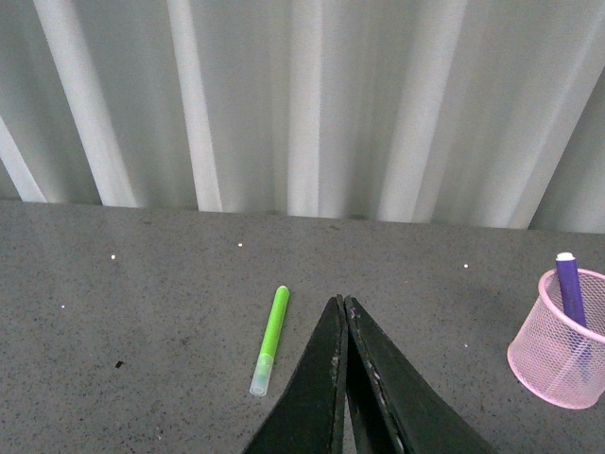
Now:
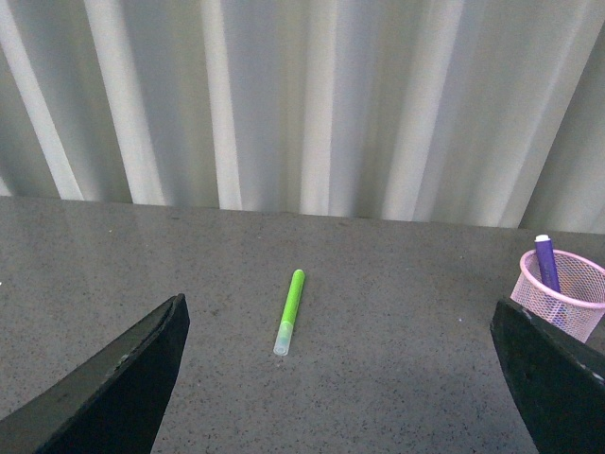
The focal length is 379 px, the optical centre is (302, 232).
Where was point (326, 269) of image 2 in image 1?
[314, 283]
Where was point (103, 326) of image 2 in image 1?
[53, 362]
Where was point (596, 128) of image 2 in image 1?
out of view
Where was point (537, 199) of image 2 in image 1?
[550, 196]
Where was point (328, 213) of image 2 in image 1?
[318, 214]
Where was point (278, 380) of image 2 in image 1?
[253, 430]
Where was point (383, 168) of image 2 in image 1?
[379, 164]
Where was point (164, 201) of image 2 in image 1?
[135, 202]
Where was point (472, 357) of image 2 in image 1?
[480, 394]
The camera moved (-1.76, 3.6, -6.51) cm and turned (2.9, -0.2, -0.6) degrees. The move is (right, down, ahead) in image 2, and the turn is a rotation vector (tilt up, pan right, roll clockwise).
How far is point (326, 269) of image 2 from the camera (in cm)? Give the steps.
Same point in image 1: (314, 283)
Lens distortion: small
With the camera's turn undone = (314, 283) rotated by (-2.9, 0.2, 0.6) degrees = (315, 303)
Parallax in y = 303 - 269 = 34 px
Pixels from centre = 303 - 232 = 71 px
Depth = (focal length × move down - pixels from centre × move ahead) / parallax = (379 × 3.6 - 71 × (-6.51)) / 34 = (1364.4 - (-462.21)) / 34 = 1826.61 / 34 = 53.7 cm
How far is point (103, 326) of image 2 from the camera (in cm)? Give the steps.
Same point in image 1: (53, 362)
Lens distortion: small
With the camera's turn undone = (53, 362) rotated by (-2.9, 0.2, 0.6) degrees = (49, 381)
Parallax in y = 381 - 326 = 55 px
Pixels from centre = 381 - 232 = 149 px
Depth = (focal length × move down - pixels from centre × move ahead) / parallax = (379 × 3.6 - 149 × (-6.51)) / 55 = (1364.4 - (-969.99)) / 55 = 2334.39 / 55 = 42.4 cm
